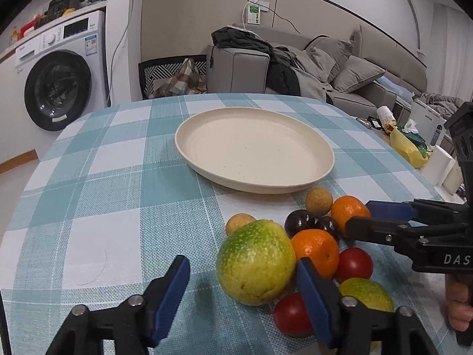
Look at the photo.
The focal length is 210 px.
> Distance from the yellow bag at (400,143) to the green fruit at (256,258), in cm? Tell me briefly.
Somewhere around 70.8 cm.
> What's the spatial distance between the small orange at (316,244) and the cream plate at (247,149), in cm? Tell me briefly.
Looks like 16.7 cm.
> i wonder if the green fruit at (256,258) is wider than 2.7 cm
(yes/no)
Yes.
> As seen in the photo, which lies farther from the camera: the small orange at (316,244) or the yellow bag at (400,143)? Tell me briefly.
The yellow bag lies farther out.
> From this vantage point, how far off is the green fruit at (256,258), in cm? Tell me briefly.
Estimated at 10.5 cm.
